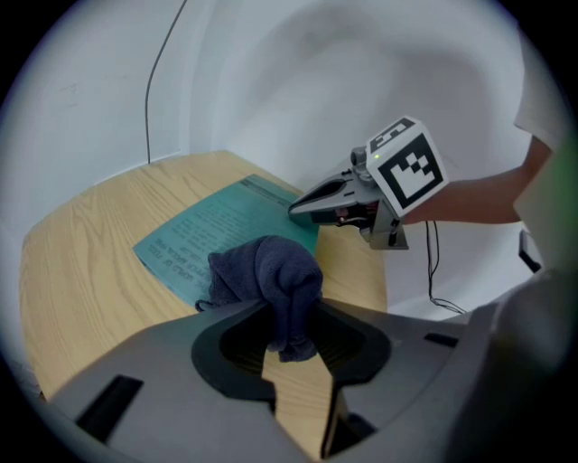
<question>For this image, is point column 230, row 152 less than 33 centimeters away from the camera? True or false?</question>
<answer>false</answer>
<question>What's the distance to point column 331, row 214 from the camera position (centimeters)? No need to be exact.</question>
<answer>16 centimeters</answer>
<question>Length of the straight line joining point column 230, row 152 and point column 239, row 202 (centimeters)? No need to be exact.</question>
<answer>37 centimeters</answer>
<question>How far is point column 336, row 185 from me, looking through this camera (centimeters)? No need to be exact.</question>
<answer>19 centimeters</answer>
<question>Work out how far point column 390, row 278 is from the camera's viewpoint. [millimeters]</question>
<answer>359 millimeters</answer>
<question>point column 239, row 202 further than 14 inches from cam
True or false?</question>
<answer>false</answer>
